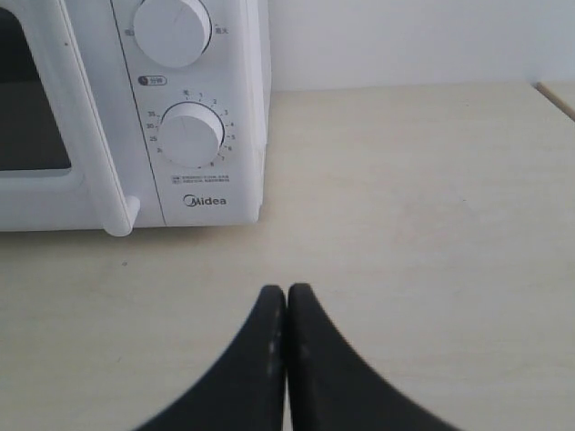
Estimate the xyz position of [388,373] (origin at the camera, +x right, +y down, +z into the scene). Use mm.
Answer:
(66, 103, 300)

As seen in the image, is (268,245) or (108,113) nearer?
(108,113)

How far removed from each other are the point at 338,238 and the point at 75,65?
0.249 m

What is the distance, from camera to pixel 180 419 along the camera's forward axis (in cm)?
6.3

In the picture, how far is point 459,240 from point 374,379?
353 millimetres

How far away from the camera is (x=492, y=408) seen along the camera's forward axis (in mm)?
279

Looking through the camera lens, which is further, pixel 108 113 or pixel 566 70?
pixel 566 70

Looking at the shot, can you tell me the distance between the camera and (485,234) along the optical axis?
40.7cm

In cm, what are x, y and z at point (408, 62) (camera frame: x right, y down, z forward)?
(17.8, -22.7, 65.7)

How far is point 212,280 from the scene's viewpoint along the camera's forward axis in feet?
1.213

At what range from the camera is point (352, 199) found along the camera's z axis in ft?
1.492

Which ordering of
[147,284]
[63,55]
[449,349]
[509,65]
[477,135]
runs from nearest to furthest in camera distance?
[63,55] → [449,349] → [147,284] → [477,135] → [509,65]

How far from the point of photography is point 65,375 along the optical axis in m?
0.305

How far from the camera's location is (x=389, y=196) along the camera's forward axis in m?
0.457

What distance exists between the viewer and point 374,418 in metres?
0.063

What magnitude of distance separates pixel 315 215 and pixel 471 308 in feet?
0.532

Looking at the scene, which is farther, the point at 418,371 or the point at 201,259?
the point at 201,259

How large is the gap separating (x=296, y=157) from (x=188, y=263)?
0.200 m

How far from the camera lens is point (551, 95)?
64.3 centimetres

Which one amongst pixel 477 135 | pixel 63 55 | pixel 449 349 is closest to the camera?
pixel 63 55

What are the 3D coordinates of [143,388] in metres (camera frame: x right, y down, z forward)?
(-0.093, 0.111, 0.296)

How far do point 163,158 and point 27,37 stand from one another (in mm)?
119
